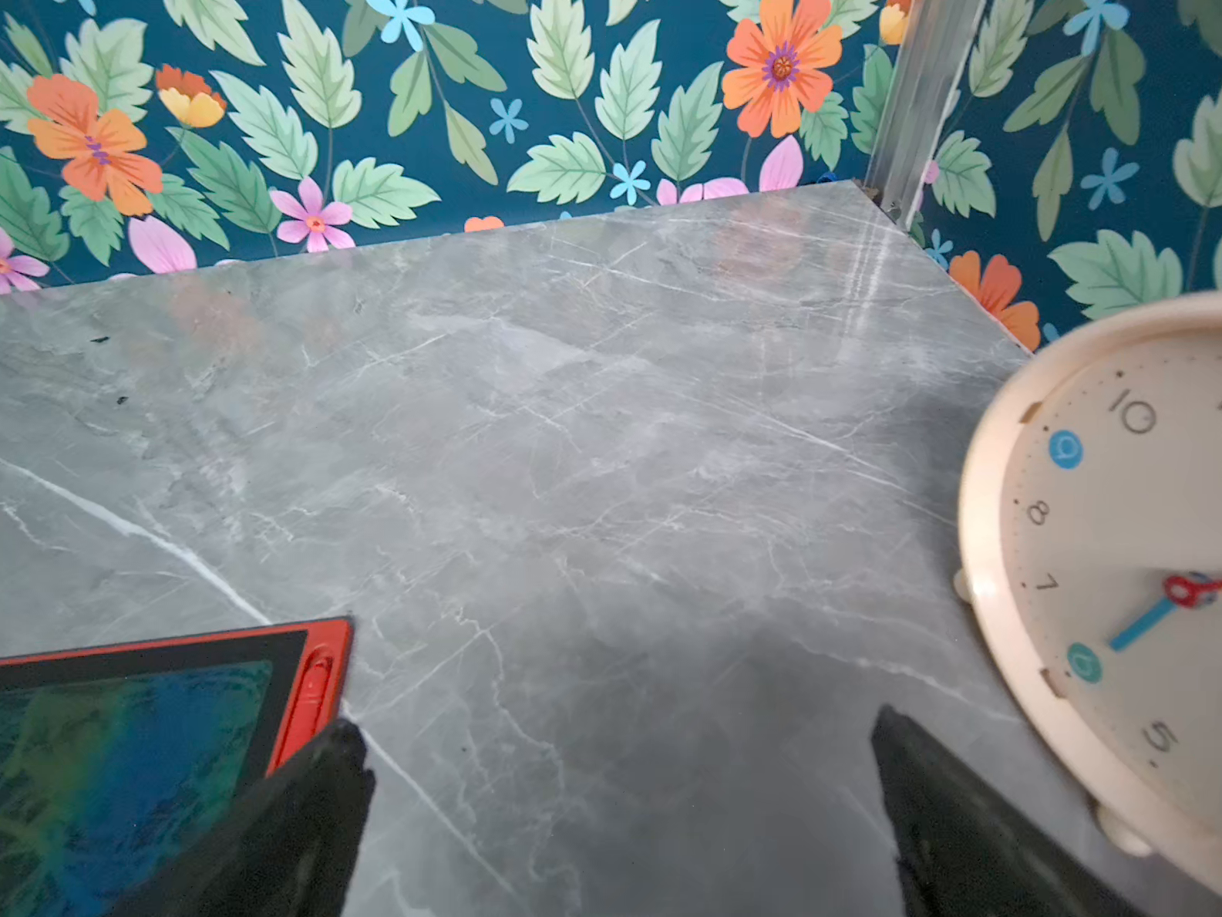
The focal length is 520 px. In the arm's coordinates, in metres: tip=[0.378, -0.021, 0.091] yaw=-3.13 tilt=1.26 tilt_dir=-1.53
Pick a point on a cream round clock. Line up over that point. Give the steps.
Cream round clock: pixel (1163, 578)
Going straight down, the gripper lands at: (611, 854)
Error right in the image ≈ 0.153 m
Error up in the image ≈ 0.048 m
Image right, in the arm's axes = (cos(yaw), sin(yaw)) = (cos(-3.13), sin(-3.13)) = (-1.000, -0.012)
Image up, in the arm's axes = (-sin(yaw), cos(yaw)) = (0.012, -1.000)
Move = error right × image right + error up × image up = 0.153 × (-1.000, -0.012) + 0.048 × (0.012, -1.000) = (-0.152, -0.050) m
New position = tip + move = (0.378, -0.021) + (-0.152, -0.050) = (0.226, -0.071) m
Length of the move = √((-0.152)² + (-0.050)²) = 0.160 m
Lined up to begin with (within 0.02 m)? 0.160 ≥ 0.02, so no
